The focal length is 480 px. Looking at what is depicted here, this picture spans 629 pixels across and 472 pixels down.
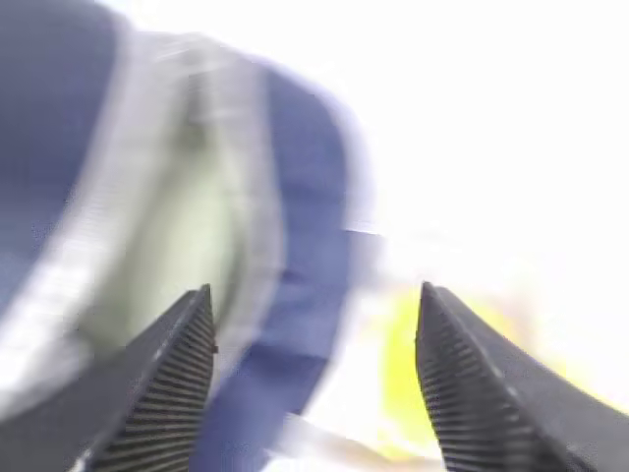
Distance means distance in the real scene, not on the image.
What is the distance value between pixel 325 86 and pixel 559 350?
0.204m

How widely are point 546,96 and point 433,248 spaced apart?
9.5 cm

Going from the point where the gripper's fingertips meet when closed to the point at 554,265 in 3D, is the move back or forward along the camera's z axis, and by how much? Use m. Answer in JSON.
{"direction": "forward", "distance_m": 0.113}

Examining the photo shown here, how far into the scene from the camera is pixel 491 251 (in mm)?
251

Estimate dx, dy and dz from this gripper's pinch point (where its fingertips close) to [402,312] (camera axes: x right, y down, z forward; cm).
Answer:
(5.0, 2.8, 15.2)

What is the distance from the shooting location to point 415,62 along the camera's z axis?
0.283 meters

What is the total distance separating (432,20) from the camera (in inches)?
11.01

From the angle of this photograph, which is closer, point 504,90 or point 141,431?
point 141,431

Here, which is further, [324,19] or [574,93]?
[324,19]

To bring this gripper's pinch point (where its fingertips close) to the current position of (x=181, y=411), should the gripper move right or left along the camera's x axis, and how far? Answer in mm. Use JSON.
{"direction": "left", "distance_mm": 26}

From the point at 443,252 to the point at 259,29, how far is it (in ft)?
0.692

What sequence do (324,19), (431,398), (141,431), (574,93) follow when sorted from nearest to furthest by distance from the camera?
(141,431)
(431,398)
(574,93)
(324,19)

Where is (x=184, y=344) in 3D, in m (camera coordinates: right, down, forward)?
(-0.027, 0.026, 0.098)

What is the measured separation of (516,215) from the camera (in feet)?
0.805

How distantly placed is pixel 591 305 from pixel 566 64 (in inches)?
4.60

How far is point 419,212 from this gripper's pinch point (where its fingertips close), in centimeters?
16.6

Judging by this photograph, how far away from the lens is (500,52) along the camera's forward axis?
25.7cm

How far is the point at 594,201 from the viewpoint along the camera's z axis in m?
0.228

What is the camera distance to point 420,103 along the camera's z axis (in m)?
0.279

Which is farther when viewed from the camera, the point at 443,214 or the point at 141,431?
the point at 443,214

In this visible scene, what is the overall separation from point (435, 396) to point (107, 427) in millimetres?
68

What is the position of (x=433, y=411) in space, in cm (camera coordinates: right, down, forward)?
(2.6, 4.3, 10.8)

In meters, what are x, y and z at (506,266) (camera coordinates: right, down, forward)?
(0.096, 0.025, 0.246)

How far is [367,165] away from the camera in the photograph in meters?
0.295

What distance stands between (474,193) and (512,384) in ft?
0.635

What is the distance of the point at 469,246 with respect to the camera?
257 millimetres

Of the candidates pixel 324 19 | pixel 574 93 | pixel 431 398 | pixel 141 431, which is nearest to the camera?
pixel 141 431
